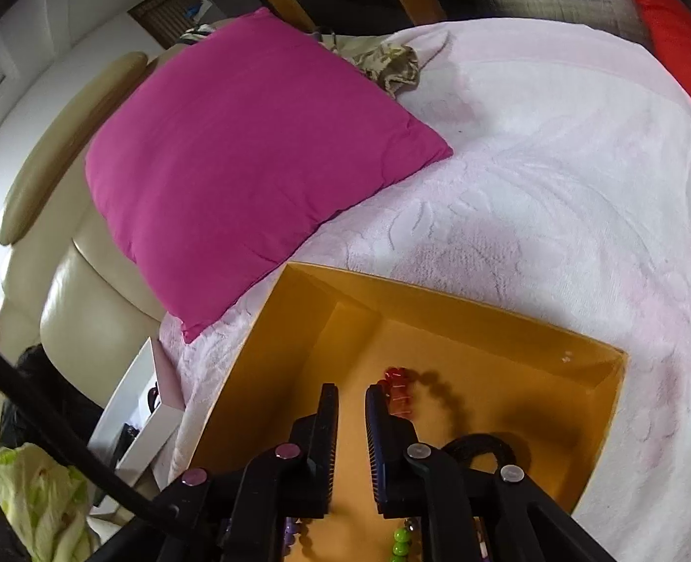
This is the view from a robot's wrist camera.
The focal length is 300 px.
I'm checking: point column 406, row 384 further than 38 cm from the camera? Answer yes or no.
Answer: No.
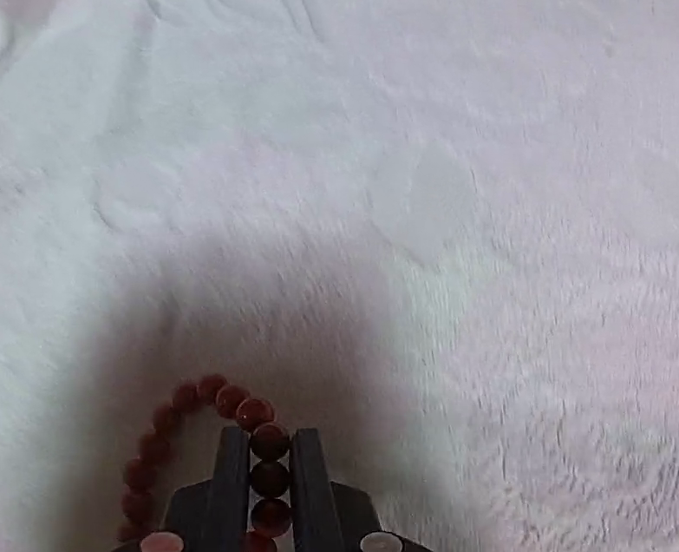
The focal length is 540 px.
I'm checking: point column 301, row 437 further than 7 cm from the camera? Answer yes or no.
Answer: Yes.
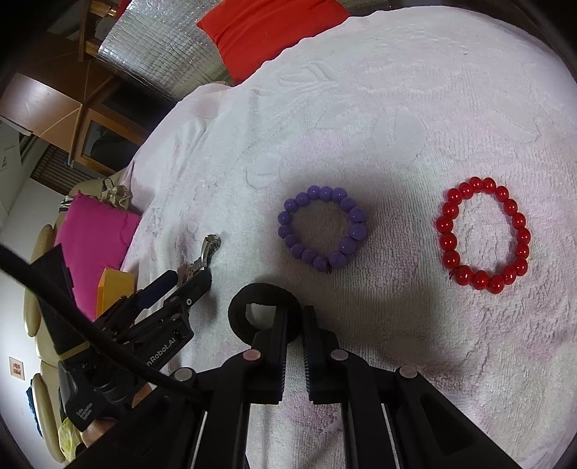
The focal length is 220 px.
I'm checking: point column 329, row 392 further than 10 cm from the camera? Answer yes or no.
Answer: No.
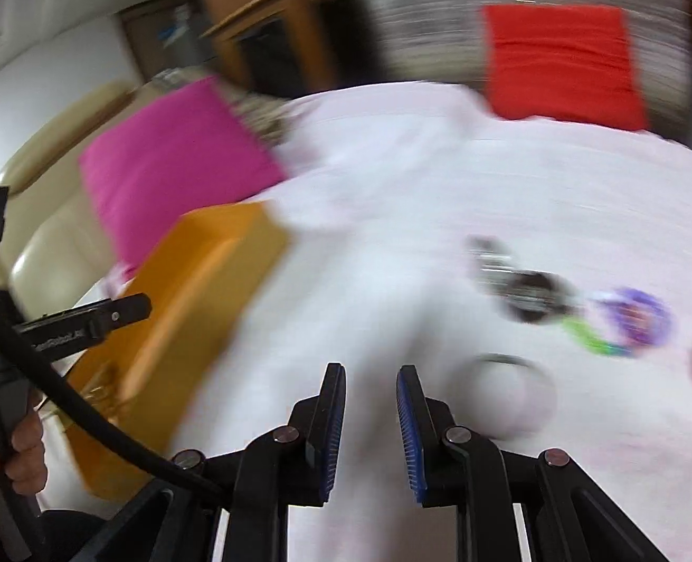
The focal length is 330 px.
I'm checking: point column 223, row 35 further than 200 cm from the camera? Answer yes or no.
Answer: No.
